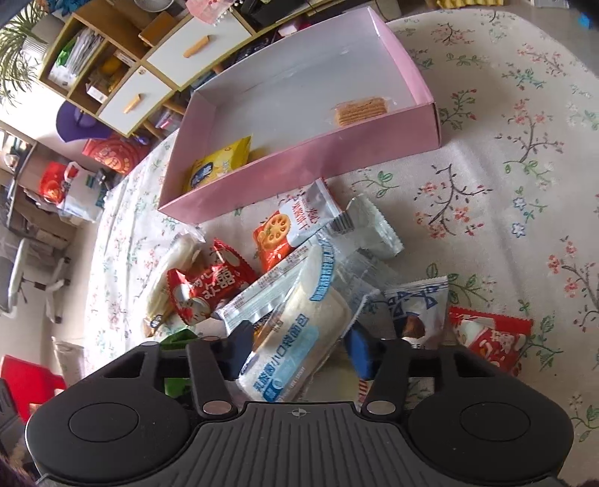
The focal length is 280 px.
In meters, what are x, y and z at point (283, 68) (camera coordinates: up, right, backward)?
(0.233, -0.021, -0.285)

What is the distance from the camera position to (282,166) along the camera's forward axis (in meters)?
0.20

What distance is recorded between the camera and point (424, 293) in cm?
13.8

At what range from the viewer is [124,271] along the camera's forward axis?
33.6 centimetres

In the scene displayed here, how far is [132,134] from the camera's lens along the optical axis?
1.10 metres

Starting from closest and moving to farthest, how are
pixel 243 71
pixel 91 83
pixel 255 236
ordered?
pixel 255 236 < pixel 243 71 < pixel 91 83

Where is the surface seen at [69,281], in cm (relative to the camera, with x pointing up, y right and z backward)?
(-16.9, -171.8, -154.8)

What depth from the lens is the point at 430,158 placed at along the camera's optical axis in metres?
0.17

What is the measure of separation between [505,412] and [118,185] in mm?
621

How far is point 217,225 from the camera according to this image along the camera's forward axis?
0.26 meters

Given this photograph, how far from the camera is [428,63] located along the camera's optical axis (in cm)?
19.7

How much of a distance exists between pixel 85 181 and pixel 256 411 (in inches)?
74.97

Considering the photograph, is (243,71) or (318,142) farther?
(243,71)

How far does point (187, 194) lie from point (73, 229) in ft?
7.83

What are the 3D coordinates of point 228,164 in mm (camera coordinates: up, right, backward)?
(84, -64, -235)

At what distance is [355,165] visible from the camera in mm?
195

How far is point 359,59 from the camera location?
9.49 inches

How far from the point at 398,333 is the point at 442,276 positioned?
39 millimetres

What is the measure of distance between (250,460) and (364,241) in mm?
134

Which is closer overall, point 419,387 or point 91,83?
point 419,387

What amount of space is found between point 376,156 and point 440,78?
0.362ft

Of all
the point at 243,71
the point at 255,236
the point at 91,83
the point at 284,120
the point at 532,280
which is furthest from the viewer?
the point at 91,83

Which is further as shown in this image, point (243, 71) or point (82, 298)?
point (82, 298)
